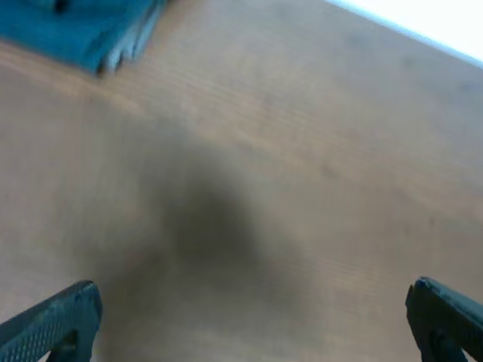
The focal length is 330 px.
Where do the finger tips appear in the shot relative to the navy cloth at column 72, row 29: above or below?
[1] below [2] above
1
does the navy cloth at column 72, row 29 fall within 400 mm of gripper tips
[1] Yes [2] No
1
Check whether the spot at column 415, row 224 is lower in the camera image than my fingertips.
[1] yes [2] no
2
